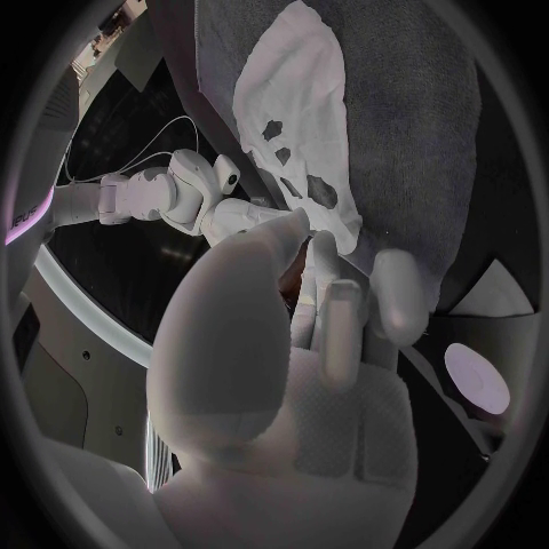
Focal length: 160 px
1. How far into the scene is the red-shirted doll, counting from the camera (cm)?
I'd need a view that shows the red-shirted doll, and this one doesn't.
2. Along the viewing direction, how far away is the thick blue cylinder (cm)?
I don't see a thick blue cylinder.
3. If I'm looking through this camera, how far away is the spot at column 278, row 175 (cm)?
19.6 centimeters, roughly.
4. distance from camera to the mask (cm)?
It's roughly 9.9 centimeters from the lens.
